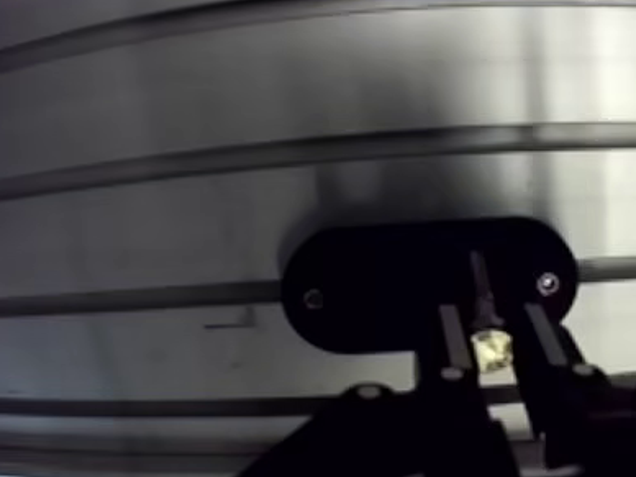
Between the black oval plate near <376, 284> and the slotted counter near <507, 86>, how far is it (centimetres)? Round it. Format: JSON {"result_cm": 8}
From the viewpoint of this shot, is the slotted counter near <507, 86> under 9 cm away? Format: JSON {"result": false}
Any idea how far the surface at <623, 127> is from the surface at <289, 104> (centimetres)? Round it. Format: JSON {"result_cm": 12}
